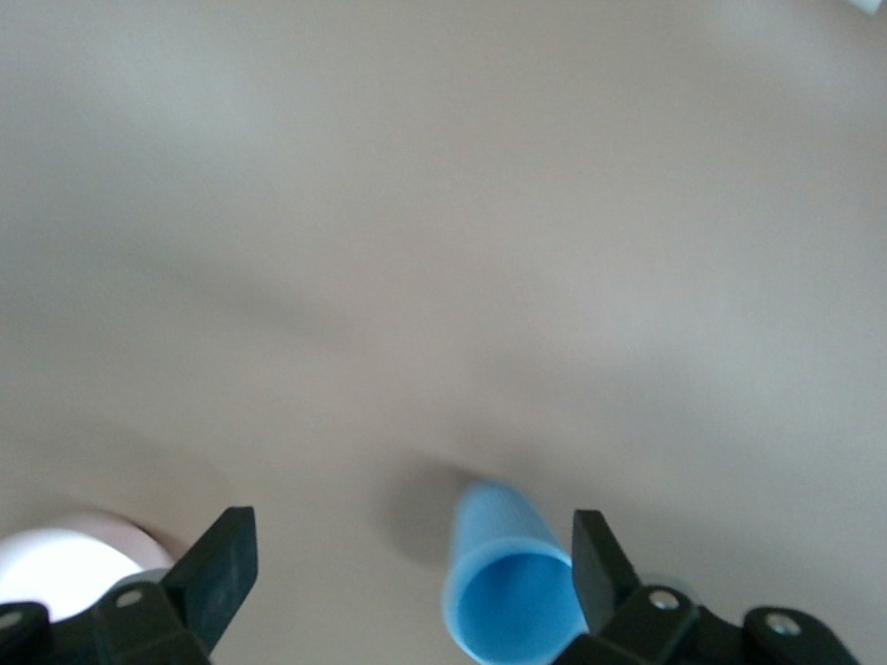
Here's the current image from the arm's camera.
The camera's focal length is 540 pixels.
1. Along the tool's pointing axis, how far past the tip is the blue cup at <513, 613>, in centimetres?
About 16.1 cm.
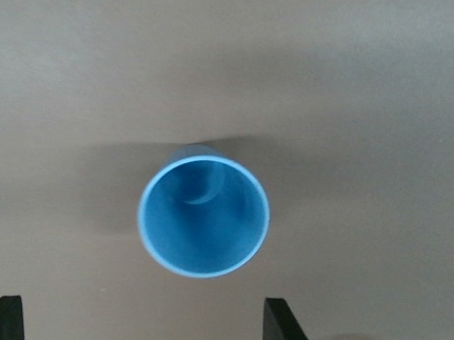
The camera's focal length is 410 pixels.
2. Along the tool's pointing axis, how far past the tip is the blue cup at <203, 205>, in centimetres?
About 20.2 cm.
